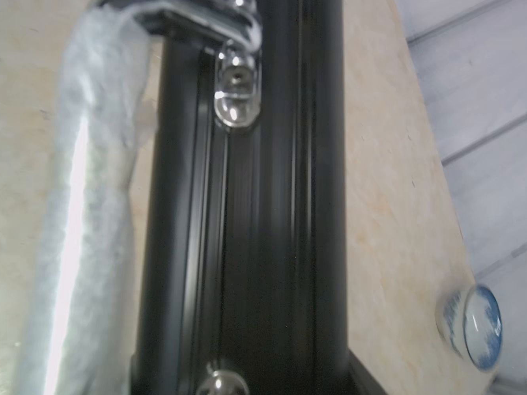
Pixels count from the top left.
- Estimate depth: the blue-and-white bowl located at 469,319. Measure in cm. Roughly is fine. Tell me briefly.
- The z-distance from the camera to the blue-and-white bowl located at 469,319 is 39cm.
- Not the length, the width: how wide is the blue-and-white bowl located at 469,319, in cm? Roughly is fine. Tell me briefly.
- In reality, the blue-and-white bowl located at 469,319 is 10cm wide.
